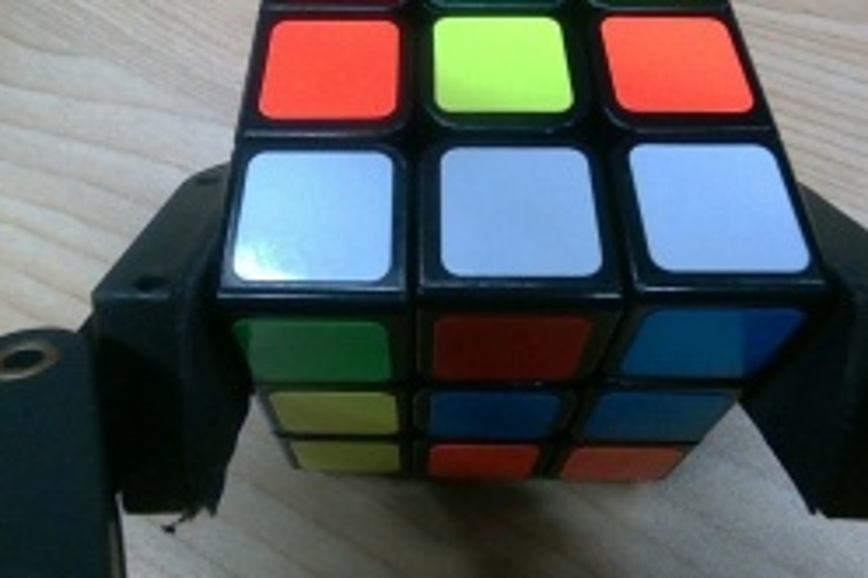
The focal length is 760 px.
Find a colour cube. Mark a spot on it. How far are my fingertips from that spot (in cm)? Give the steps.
Where the fingertips would meet: at (468, 225), depth ≈ 11.2 cm
Colour cube: at (519, 271), depth ≈ 6.9 cm
Forward = object depth − fingertip depth = 6.9 − 11.2 = -4.3 cm
Right of the fingertips ≈ 0.1 cm
Down from the fingertips ≈ 0.2 cm
Straight-line distance = √(forward² + right² + down²) = √((-4.3)² + 0.1² + 0.2²) = 4.3 cm
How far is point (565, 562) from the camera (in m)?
0.109
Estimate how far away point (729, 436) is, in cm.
11.8
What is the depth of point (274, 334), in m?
0.072
